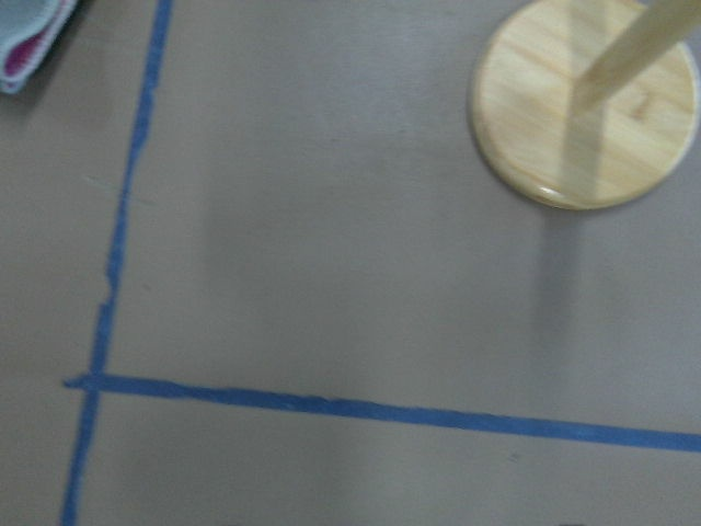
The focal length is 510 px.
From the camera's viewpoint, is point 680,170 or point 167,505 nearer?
point 167,505

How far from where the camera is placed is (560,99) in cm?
29.8

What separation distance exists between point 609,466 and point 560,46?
0.25 metres

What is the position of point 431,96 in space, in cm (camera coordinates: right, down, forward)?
(4.8, -10.1, 31.0)

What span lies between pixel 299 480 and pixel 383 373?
77 millimetres

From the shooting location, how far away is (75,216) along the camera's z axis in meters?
0.30

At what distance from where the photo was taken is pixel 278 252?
0.30 m

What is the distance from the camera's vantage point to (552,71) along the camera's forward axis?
30.0 centimetres

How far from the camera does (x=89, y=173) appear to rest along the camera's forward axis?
0.30m

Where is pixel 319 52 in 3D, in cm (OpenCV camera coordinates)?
(-2.0, -12.9, 31.3)

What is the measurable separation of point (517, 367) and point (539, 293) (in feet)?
0.15

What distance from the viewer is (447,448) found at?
29.0cm

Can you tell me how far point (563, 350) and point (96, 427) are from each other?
10.74 inches

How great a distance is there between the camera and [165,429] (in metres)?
0.29

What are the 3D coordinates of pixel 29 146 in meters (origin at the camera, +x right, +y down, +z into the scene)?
(-0.195, -0.069, 0.305)

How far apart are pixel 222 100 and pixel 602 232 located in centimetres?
24.3

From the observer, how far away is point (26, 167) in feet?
1.00

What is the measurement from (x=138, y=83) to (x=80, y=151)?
54mm

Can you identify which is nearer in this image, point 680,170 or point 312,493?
point 312,493

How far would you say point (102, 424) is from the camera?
289mm
